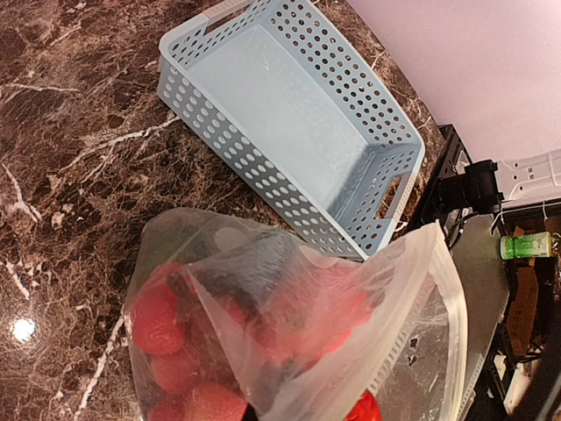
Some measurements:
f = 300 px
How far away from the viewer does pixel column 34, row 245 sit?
About 8.3 in
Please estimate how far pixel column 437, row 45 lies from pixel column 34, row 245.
About 29.3 in
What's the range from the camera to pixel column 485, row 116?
About 21.6 in
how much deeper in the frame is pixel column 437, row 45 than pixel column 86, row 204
About 10.3 in
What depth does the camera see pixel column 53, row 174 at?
About 9.0 in
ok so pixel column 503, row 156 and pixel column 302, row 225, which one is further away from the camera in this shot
Pixel column 503, row 156
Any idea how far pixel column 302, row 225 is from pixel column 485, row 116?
About 22.1 in
